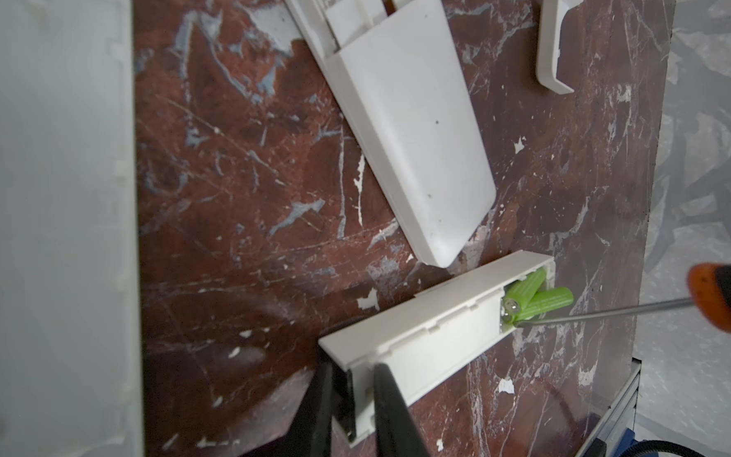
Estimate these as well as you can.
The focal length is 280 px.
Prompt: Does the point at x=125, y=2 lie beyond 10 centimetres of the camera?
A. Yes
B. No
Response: B

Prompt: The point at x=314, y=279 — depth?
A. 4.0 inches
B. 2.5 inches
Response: A

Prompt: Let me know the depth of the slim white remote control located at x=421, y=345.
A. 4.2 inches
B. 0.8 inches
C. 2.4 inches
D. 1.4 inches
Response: A

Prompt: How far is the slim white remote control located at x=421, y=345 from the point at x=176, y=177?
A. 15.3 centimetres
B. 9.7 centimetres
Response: B

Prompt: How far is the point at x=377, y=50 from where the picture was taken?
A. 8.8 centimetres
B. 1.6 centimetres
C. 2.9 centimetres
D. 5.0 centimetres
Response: A

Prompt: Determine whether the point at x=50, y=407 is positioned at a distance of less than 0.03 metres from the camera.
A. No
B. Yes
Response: A

